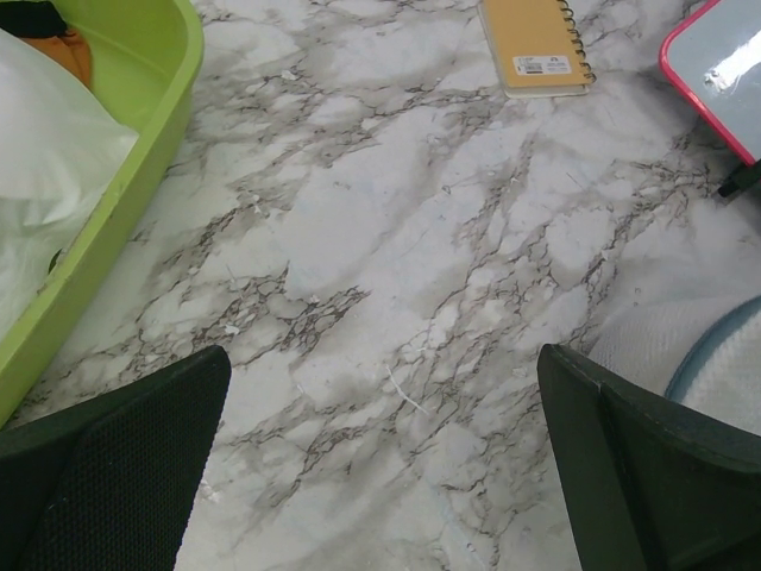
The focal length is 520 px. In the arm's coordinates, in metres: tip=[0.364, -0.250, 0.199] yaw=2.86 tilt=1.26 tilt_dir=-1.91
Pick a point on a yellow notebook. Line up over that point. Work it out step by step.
Yellow notebook: pixel (545, 70)
Going straight down, the gripper lands at: (334, 430)
Gap right in the image: about 0.161 m
Gap up in the image: about 0.299 m
Image right, in the arm's axes = (cos(yaw), sin(yaw)) = (cos(2.86), sin(2.86)) = (-0.961, 0.278)
Image up, in the arm's axes = (-sin(yaw), cos(yaw)) = (-0.278, -0.961)
Move = gap right * image right + gap up * image up = 0.161 * (-0.961, 0.278) + 0.299 * (-0.278, -0.961) = (-0.238, -0.243) m
Target = tip + move = (0.364, -0.250) + (-0.238, -0.243) = (0.126, -0.493) m
Length of the move = sqrt((-0.238)^2 + (-0.243)^2) = 0.340 m
Lined up already (within 0.02 m)? 0.340 >= 0.02, so no
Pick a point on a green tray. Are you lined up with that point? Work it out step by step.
Green tray: pixel (145, 38)
Going straight down, the gripper lands at: (334, 430)
Gap right in the image: about -0.142 m
Gap up in the image: about 0.245 m
Image right, in the arm's axes = (cos(yaw), sin(yaw)) = (cos(2.86), sin(2.86)) = (-0.961, 0.278)
Image up, in the arm's axes = (-sin(yaw), cos(yaw)) = (-0.278, -0.961)
Move = gap right * image right + gap up * image up = -0.142 * (-0.961, 0.278) + 0.245 * (-0.278, -0.961) = (0.068, -0.275) m
Target = tip + move = (0.364, -0.250) + (0.068, -0.275) = (0.432, -0.525) m
Length of the move = sqrt(0.068^2 + (-0.275)^2) = 0.283 m
Lined up (within 0.02 m)? 0.283 >= 0.02, so no
